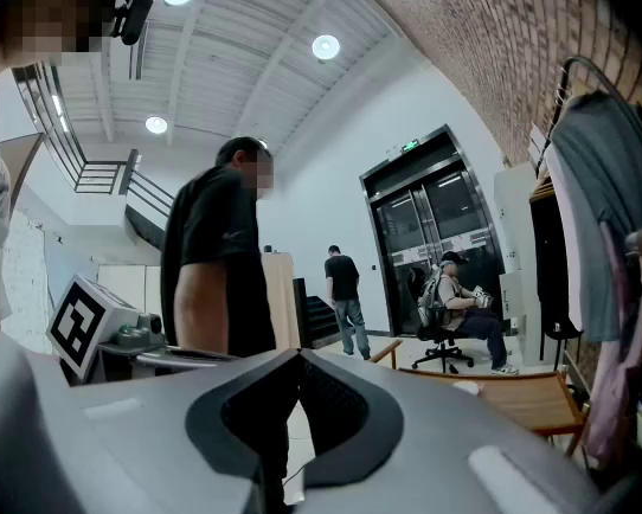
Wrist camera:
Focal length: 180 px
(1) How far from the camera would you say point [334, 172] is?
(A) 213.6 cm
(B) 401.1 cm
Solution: (B)
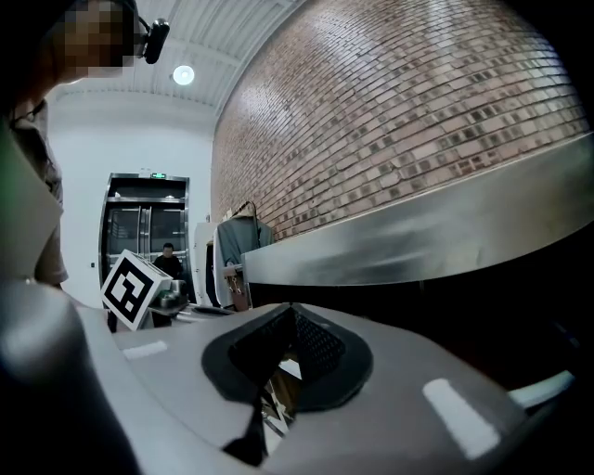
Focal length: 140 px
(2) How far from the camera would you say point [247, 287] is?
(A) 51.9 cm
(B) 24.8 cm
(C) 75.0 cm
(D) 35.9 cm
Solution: (D)
